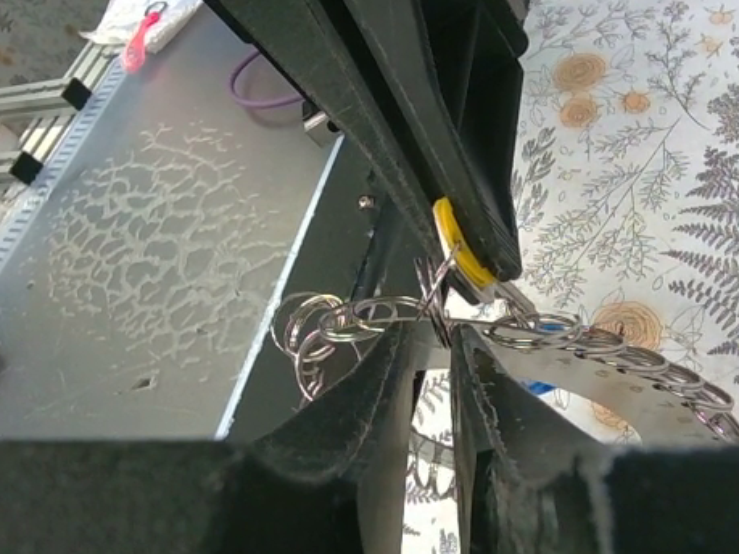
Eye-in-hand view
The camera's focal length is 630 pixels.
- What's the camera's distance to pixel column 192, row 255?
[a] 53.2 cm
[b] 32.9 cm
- [a]
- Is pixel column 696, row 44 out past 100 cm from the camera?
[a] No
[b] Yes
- [a]
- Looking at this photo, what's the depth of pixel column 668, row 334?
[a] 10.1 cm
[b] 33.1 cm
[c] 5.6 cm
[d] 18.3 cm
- [b]
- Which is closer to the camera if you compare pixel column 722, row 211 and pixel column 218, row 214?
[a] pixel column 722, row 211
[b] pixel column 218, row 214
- [a]
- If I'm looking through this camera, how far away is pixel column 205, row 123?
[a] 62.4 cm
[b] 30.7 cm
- [a]
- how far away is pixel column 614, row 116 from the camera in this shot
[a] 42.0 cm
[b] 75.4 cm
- [a]
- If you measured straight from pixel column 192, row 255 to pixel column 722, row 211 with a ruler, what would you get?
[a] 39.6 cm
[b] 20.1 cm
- [a]
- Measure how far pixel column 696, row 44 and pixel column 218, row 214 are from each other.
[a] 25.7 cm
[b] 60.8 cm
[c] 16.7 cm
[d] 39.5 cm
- [d]
